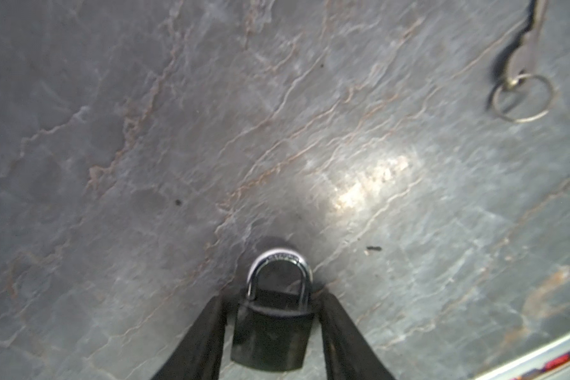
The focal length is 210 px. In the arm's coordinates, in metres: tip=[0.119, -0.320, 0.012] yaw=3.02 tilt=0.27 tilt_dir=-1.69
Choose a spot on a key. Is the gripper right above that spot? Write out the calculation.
Key: pixel (522, 60)
Where the gripper would land: (267, 311)
Gap right in the image: about 0.086 m
Gap up in the image: about 0.093 m
Image right, in the arm's axes = (cos(yaw), sin(yaw)) = (cos(3.02), sin(3.02)) = (-0.993, 0.121)
Image up, in the arm's axes = (-sin(yaw), cos(yaw)) = (-0.121, -0.993)
Move = gap right * image right + gap up * image up = 0.086 * (-0.993, 0.121) + 0.093 * (-0.121, -0.993) = (-0.097, -0.082) m
Target = tip + move = (0.119, -0.320) + (-0.097, -0.082) = (0.022, -0.402) m
Distance to move = sqrt((-0.097)^2 + (-0.082)^2) = 0.127 m
Lined up (within 0.02 m)? 0.127 >= 0.02, so no
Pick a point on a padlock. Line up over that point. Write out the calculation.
Padlock: pixel (274, 318)
Where the gripper would land: (267, 311)
Gap right in the image: about 0.002 m
Gap up in the image: about 0.004 m
Image right, in the arm's axes = (cos(yaw), sin(yaw)) = (cos(3.02), sin(3.02)) = (-0.993, 0.121)
Image up, in the arm's axes = (-sin(yaw), cos(yaw)) = (-0.121, -0.993)
Move = gap right * image right + gap up * image up = 0.002 * (-0.993, 0.121) + 0.004 * (-0.121, -0.993) = (-0.002, -0.004) m
Target = tip + move = (0.119, -0.320) + (-0.002, -0.004) = (0.117, -0.324) m
Distance to move = sqrt((-0.002)^2 + (-0.004)^2) = 0.004 m
Lined up before the move (within 0.02 m)? 0.004 < 0.02, so yes
